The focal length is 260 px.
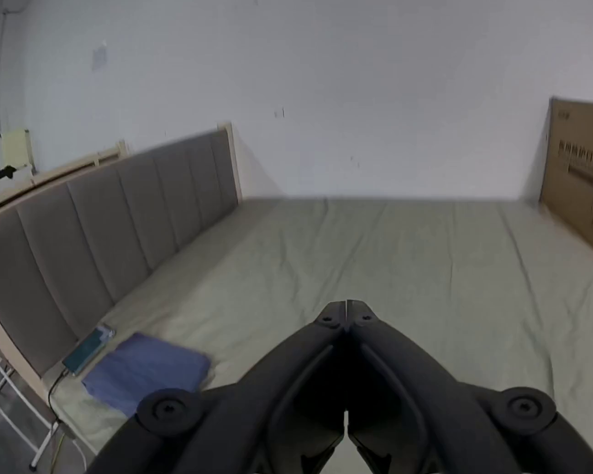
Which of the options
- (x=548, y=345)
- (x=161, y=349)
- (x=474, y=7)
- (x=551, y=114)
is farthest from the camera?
(x=551, y=114)

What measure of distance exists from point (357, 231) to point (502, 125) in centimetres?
78.8

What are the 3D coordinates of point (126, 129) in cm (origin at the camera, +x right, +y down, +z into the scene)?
(-112.0, -62.1, 136.0)

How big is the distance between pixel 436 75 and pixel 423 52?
0.108 metres

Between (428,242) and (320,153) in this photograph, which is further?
(320,153)

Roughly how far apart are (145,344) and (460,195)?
1.239 metres

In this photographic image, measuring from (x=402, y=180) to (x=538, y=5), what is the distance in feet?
3.513

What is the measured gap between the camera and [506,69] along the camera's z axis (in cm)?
65.2

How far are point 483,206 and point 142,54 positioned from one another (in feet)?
6.352

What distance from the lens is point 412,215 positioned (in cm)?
89.8

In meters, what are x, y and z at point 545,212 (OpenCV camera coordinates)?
(1.027, -0.060, 0.737)

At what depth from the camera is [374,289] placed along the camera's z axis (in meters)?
0.588

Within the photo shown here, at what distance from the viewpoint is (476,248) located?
0.646 metres

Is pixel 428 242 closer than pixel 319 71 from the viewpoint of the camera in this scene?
Yes

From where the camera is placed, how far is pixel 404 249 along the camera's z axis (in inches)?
28.05

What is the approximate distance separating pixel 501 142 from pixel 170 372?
1346 mm

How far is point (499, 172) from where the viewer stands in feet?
2.869

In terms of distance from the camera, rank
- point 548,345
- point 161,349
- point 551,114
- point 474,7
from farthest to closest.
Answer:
1. point 551,114
2. point 474,7
3. point 161,349
4. point 548,345

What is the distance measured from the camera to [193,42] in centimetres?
99.3

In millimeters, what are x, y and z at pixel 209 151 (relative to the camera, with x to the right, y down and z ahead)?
(-369, -338, 1009)

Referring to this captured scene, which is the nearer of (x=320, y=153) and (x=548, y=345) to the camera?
(x=548, y=345)

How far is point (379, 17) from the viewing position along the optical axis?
0.732m

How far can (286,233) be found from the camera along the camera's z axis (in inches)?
35.33
